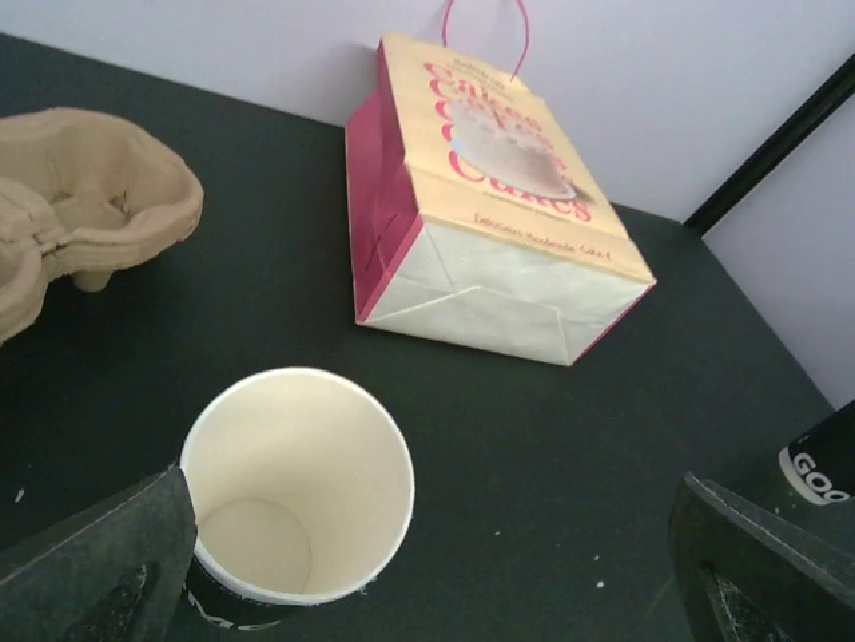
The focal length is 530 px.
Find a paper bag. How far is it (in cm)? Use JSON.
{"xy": [490, 246], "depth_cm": 34.7}
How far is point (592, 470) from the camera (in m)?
0.405
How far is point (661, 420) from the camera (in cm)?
48.4
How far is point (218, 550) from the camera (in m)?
0.251
